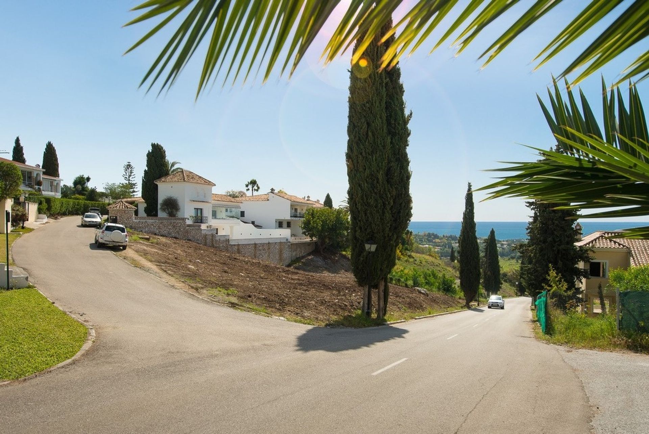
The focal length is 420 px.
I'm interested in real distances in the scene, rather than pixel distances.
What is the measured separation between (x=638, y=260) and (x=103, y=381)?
99.3 ft

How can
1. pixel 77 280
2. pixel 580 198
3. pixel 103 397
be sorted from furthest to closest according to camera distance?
1. pixel 77 280
2. pixel 103 397
3. pixel 580 198

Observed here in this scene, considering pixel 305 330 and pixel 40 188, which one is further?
pixel 40 188

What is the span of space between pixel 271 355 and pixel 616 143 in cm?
904

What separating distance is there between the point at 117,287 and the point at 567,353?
1551 cm

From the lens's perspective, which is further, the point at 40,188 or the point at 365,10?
the point at 40,188

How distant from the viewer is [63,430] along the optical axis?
17.6ft

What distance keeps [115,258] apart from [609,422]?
21510mm

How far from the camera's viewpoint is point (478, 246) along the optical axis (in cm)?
4334

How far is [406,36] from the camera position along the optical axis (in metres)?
0.68

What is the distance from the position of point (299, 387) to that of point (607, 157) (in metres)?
7.18

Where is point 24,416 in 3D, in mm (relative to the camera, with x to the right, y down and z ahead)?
(-4118, 2730, 5727)

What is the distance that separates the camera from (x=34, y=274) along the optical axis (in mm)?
16344

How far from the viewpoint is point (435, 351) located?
11609mm

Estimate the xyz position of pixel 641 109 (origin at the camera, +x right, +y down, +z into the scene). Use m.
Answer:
(1.02, -0.34, 1.34)

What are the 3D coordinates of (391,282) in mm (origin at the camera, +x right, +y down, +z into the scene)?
(5701, 5556, 35625)

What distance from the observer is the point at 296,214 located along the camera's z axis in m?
60.9

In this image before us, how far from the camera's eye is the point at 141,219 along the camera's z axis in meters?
32.9

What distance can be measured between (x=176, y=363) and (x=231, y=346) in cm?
189

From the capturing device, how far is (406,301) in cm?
2691

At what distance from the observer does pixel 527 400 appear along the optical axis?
22.6 ft

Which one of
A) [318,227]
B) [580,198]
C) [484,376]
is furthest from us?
[318,227]

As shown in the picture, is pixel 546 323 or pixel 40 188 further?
pixel 40 188
